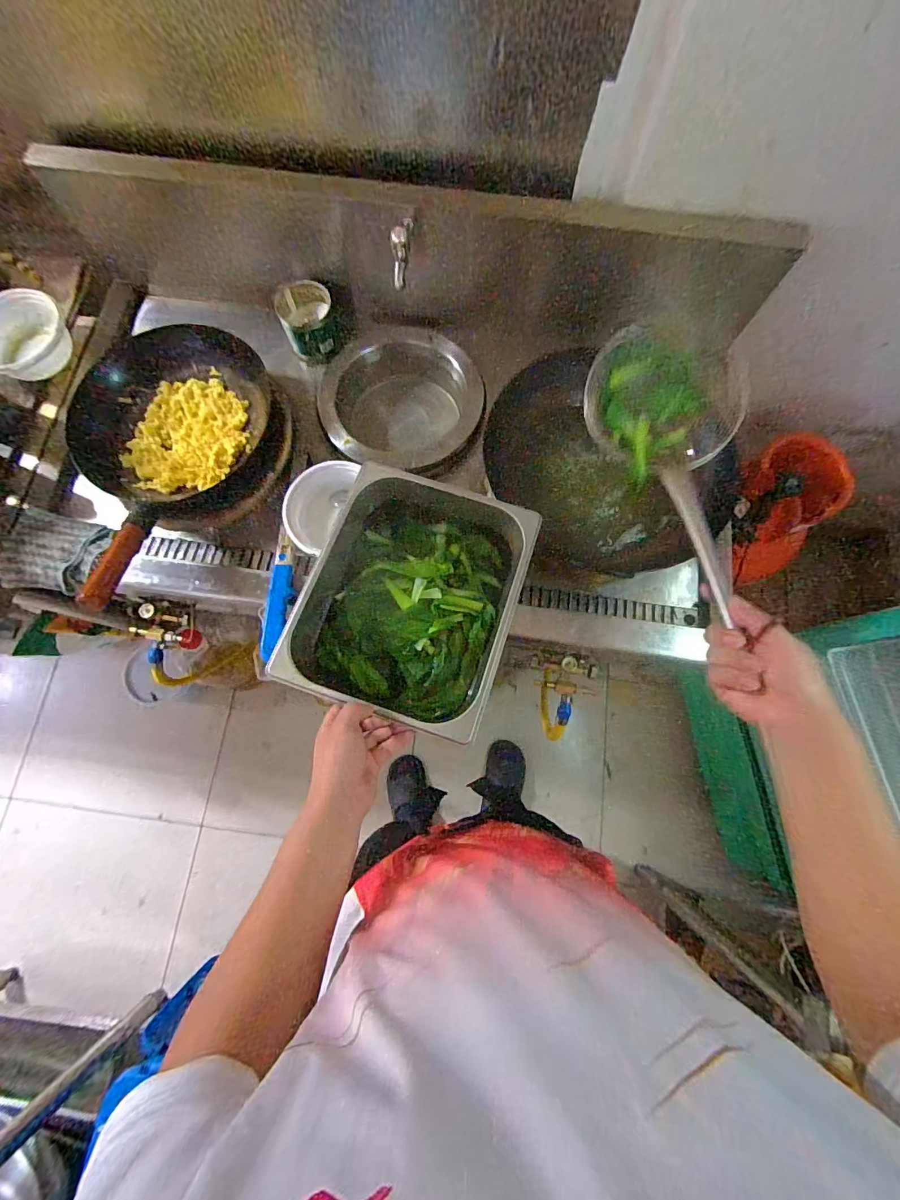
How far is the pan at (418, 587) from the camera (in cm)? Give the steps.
Opposite edges: (418, 476), (342, 703)
Physical size: about 32.6 cm
Apparent size = sqrt((418 - 342)^2 + (703 - 476)^2) = 239 px
Focal length: about 450 px
Distance from the camera = focal length * physical size / apparent size = 450 * 32.6 / 239 = 61.4 cm
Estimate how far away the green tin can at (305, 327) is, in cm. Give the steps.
Opposite edges: (307, 279), (307, 364)
Physical size: about 16.3 cm
Apparent size = 364 - 279 = 85 px
Distance from the camera = focal length * physical size / apparent size = 450 * 16.3 / 85 = 86.3 cm
